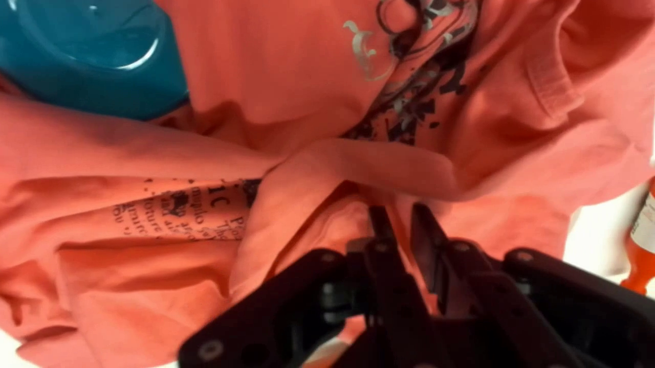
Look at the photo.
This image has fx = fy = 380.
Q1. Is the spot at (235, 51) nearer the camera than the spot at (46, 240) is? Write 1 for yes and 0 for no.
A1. 1

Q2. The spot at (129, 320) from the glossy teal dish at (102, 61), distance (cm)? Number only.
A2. 16.4

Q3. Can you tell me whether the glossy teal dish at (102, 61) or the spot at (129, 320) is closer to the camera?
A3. glossy teal dish at (102, 61)

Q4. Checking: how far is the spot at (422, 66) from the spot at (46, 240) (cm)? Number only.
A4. 23.3

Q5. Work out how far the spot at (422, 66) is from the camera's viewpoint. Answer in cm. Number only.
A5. 17.5

